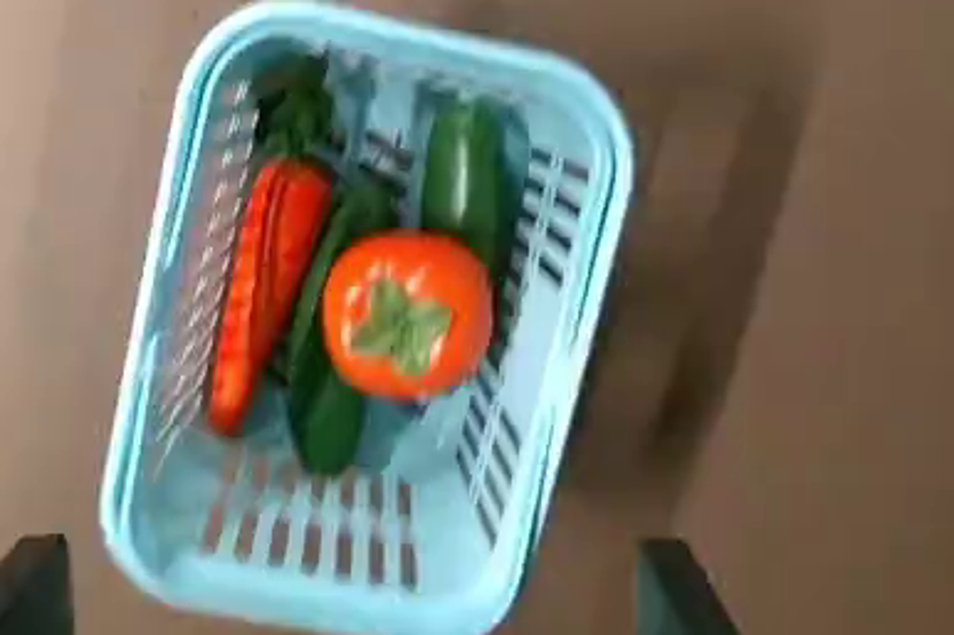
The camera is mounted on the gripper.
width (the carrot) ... 0.037 m.
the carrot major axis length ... 0.162 m.
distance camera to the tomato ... 0.485 m.
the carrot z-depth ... 0.527 m.
